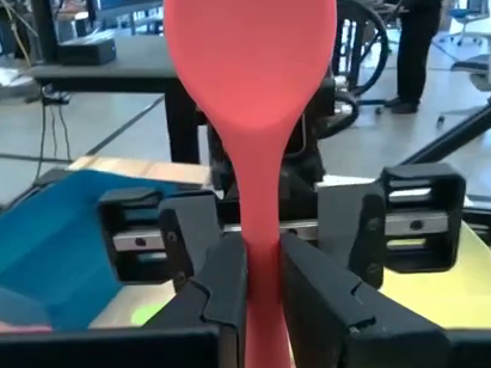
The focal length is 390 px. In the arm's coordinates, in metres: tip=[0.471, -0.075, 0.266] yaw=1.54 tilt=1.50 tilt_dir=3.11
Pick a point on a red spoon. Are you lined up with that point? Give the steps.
Red spoon: at (250, 92)
Going straight down, the gripper lands at: (261, 247)
Gap right in the picture: about -0.005 m
Gap up in the picture: about 0.005 m
Picture right, in the arm's axes = (cos(yaw), sin(yaw)) = (cos(1.54), sin(1.54)) = (0.031, 1.000)
Picture up, in the arm's axes = (-sin(yaw), cos(yaw)) = (-1.000, 0.031)
Move = gap right * picture right + gap up * picture up = -0.005 * (0.031, 1.000) + 0.005 * (-1.000, 0.031) = (-0.005, -0.005) m
Goal = tip + move = (0.471, -0.075) + (-0.005, -0.005) = (0.466, -0.080) m
Length of the move = sqrt((-0.005)^2 + (-0.005)^2) = 0.007 m
Lined up (within 0.02 m)? 0.007 < 0.02, so yes
